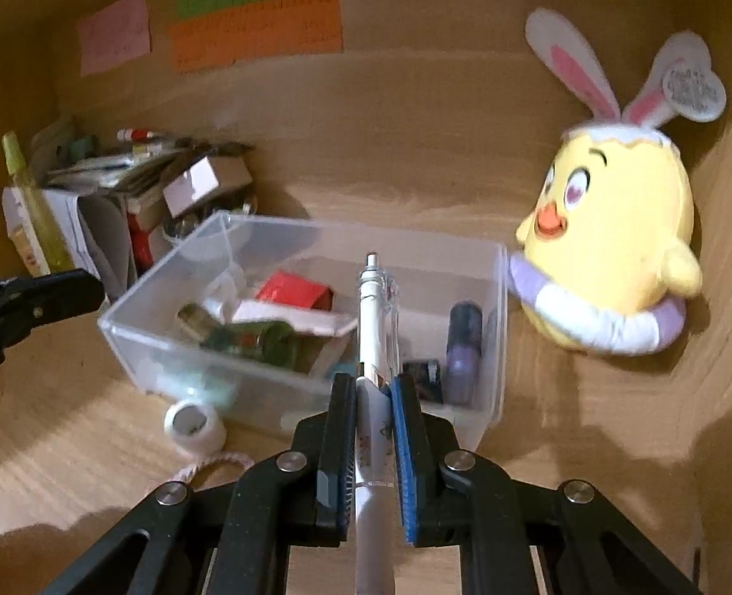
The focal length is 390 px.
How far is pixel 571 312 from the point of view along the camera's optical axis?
216 millimetres

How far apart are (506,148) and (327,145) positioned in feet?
0.59

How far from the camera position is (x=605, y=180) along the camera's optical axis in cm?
20.7

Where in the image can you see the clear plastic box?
(493, 339)

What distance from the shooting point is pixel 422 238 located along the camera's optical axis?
0.974 ft

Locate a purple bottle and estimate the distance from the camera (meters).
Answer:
[464, 351], 0.264 meters

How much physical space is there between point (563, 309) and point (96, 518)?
338 millimetres

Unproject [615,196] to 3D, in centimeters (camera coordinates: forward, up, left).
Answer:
(20.3, 6.3, -15.8)

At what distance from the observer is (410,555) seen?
177 mm

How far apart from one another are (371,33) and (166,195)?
10.51 inches

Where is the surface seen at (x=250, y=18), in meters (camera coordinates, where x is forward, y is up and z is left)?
(0.304, 0.281, 0.117)

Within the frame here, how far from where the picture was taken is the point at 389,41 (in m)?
0.30

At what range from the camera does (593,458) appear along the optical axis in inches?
8.27

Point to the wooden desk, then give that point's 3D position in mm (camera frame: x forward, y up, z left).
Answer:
[594,439], at (221, -99, -158)

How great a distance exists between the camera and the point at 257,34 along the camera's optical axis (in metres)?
0.32

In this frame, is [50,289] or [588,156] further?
[588,156]

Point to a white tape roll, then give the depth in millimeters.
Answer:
[195,426], 233 millimeters

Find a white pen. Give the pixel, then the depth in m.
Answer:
(373, 351), 0.131 m

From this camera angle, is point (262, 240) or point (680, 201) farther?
point (262, 240)

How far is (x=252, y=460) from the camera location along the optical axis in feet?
0.74

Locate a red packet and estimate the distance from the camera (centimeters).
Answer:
[291, 288], 31.9 centimeters

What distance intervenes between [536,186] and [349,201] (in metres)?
0.20

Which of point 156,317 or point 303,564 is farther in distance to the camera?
point 156,317
